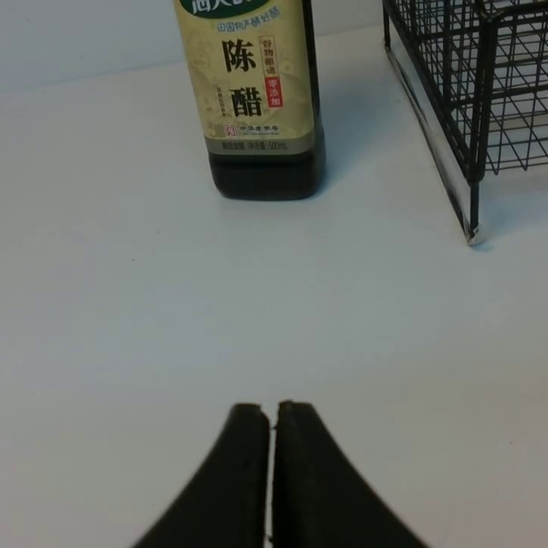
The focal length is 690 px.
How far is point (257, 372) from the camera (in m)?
0.296
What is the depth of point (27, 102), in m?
0.515
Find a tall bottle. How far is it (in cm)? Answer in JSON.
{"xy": [249, 36], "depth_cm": 31.0}
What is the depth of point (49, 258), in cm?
37.6
